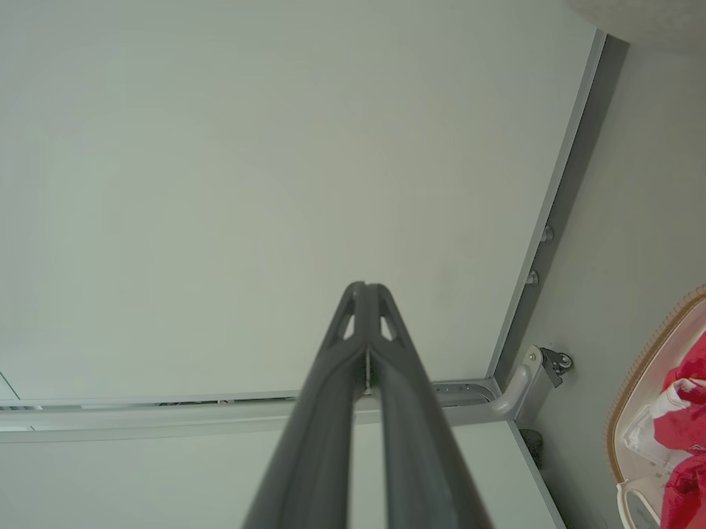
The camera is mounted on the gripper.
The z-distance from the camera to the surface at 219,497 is 66.0 cm.
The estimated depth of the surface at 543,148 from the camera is 62.8 cm.
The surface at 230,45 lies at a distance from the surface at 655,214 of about 68.2 cm.
